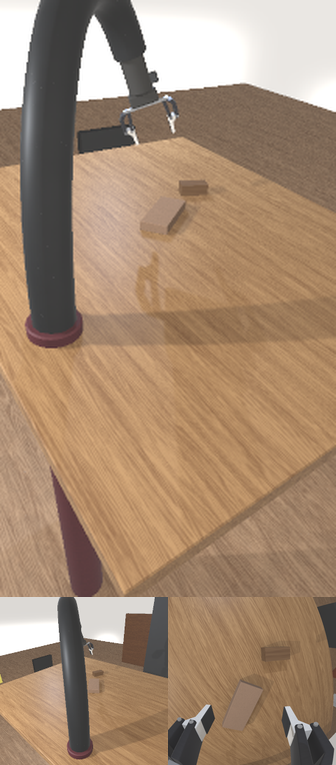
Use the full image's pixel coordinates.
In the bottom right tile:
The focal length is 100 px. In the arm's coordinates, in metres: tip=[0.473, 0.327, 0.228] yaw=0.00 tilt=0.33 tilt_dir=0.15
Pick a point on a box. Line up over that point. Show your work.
Box: at (242, 705)
Going straight down, the gripper lands at: (232, 675)
Error right in the picture ≈ 0.016 m
Error up in the picture ≈ -0.075 m
Picture right, in the arm's axes = (cos(yaw), sin(yaw)) = (cos(0.00), sin(0.00)) = (1.000, 0.000)
Picture up, in the arm's axes = (-sin(yaw), cos(yaw)) = (0.000, 1.000)
Move = error right × picture right + error up × picture up = 0.016 × (1.000, 0.000) + (-0.075) × (0.000, 1.000) = (0.016, -0.075) m
Target = tip + move = (0.473, 0.327) + (0.016, -0.075) = (0.489, 0.252) m
Distance to move = √(0.016² + (-0.075)²) = 0.077 m
Lined up to begin with (within 0.02 m)? 0.077 ≥ 0.02, so no
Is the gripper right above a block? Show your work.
Block: at (275, 653)
Going straight down, the gripper lands at: (232, 675)
Error right in the picture ≈ 0.102 m
Error up in the picture ≈ 0.053 m
Picture right, in the arm's axes = (cos(yaw), sin(yaw)) = (cos(0.00), sin(0.00)) = (1.000, 0.000)
Picture up, in the arm's axes = (-sin(yaw), cos(yaw)) = (0.000, 1.000)
Move = error right × picture right + error up × picture up = 0.102 × (1.000, 0.000) + 0.053 × (0.000, 1.000) = (0.102, 0.053) m
Target = tip + move = (0.473, 0.327) + (0.102, 0.053) = (0.575, 0.380) m
Distance to move = √(0.102² + 0.053²) = 0.115 m
Lined up (within 0.02 m)? 0.115 ≥ 0.02, so no
